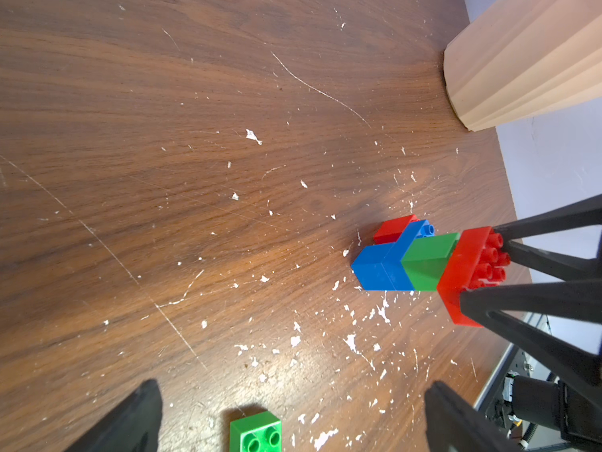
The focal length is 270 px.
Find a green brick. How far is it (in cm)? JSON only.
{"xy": [254, 431], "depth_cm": 18.1}
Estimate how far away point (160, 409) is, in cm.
9.2
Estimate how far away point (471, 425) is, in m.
0.070
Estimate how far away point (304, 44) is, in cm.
28.0
